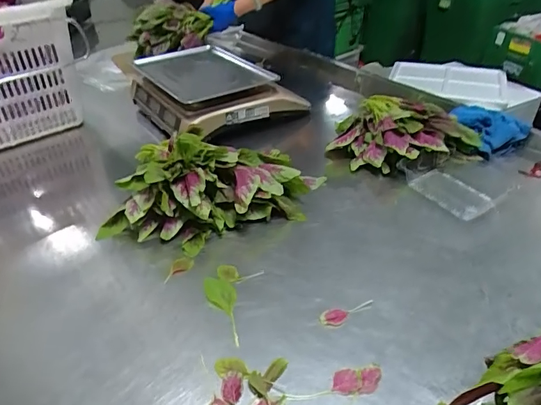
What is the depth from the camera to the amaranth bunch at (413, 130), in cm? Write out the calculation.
Opposite edges: (336, 128), (481, 145)
Actual size across the line of sight: about 31.4 cm
Size in the image = sqrt((481 - 336)^2 + (145 - 128)^2) = 146 px
Focal length: about 420 px
Distance = focal length * actual size / size in the image = 420 * 31.4 / 146 = 90.3 cm
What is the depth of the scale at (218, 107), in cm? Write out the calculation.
Opposite edges: (114, 64), (310, 106)
Actual size across the line of sight: about 49.5 cm
Size in the image = sqrt((310 - 114)^2 + (106 - 64)^2) = 200 px
Distance = focal length * actual size / size in the image = 420 * 49.5 / 200 = 104.0 cm
